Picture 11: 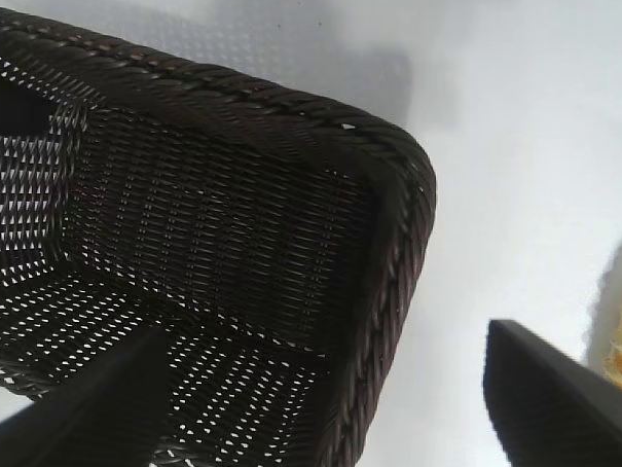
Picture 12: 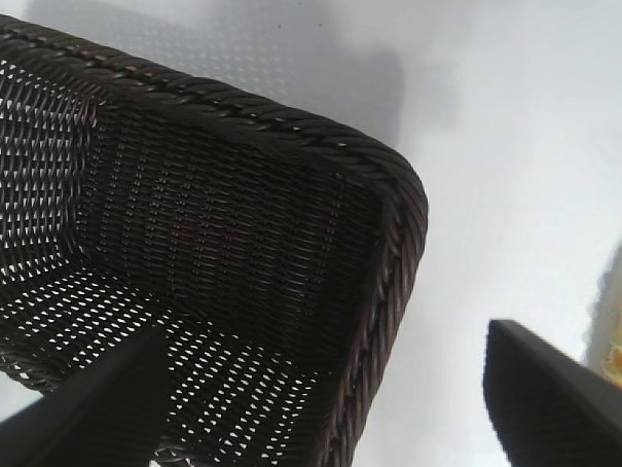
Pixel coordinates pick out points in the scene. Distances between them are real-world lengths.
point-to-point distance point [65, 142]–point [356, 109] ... 20 centimetres
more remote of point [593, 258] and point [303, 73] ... point [303, 73]
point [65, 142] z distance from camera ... 36 centimetres
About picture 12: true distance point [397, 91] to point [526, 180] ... 9 centimetres
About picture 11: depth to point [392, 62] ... 30 centimetres
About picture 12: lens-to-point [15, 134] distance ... 33 centimetres
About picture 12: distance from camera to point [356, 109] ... 31 centimetres
